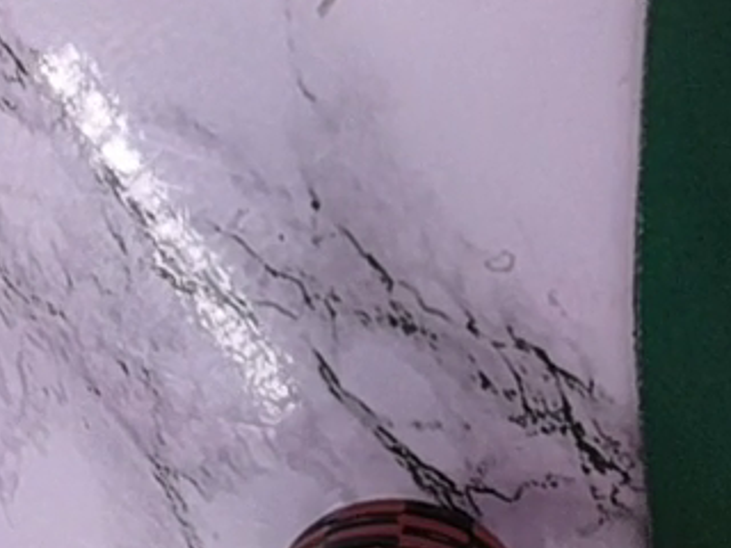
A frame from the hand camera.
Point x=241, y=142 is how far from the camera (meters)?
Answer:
That's 0.10 m.
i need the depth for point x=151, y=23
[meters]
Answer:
Approximately 0.10 m.
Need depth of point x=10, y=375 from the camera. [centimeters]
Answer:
The depth is 12 cm.
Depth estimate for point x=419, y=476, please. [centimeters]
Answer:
Maybe 11 cm.
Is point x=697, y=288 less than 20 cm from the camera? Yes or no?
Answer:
yes
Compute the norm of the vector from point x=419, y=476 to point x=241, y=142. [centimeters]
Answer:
approx 5 cm
